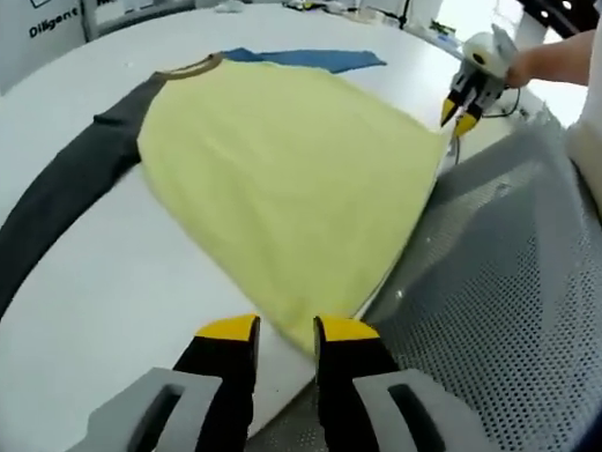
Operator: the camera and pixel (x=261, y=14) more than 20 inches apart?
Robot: yes
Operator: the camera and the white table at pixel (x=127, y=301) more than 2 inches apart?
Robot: yes
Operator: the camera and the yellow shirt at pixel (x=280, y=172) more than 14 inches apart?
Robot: no
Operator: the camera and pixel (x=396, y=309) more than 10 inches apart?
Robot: no
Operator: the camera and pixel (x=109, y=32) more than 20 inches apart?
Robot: yes
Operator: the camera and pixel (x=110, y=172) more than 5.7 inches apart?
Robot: yes
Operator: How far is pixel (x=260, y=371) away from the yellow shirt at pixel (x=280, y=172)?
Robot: 6.9 inches or so.
